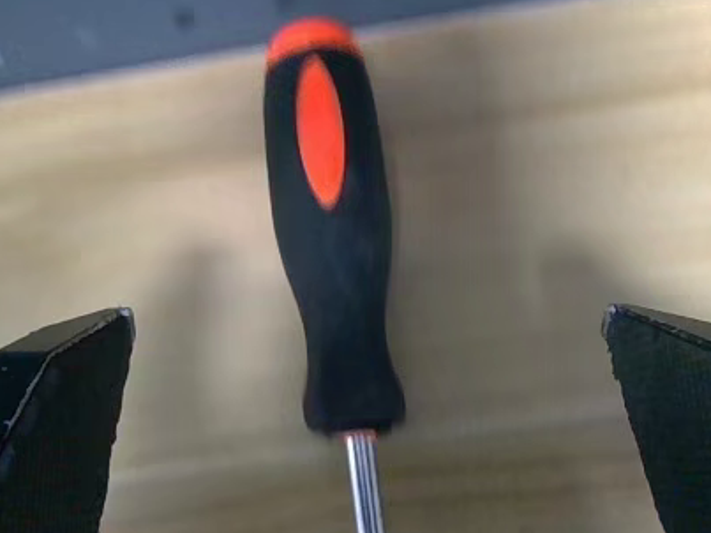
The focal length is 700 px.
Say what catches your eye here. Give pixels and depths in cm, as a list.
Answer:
- slim screwdriver (329,269): 12.8 cm

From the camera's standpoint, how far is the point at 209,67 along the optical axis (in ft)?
0.570

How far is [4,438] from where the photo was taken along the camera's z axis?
2.48 inches

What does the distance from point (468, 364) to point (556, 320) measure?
0.020 meters

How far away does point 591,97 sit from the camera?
6.45 inches

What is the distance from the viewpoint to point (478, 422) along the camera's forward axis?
134 mm

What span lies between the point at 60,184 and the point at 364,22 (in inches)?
3.31

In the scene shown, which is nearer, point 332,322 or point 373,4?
point 332,322

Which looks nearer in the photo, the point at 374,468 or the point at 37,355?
the point at 37,355

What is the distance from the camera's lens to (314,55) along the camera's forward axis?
0.139 meters

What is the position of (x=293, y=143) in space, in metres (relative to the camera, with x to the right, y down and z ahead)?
(-0.012, -0.024, 0.134)

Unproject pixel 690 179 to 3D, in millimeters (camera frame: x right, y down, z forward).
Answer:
(72, -19, 153)

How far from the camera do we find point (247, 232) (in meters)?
0.153

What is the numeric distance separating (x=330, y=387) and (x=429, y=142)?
0.219ft

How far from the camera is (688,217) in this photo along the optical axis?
0.149 m

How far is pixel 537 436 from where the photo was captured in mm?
132

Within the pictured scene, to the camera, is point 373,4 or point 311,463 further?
point 373,4

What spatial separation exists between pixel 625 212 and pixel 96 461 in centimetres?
11.7
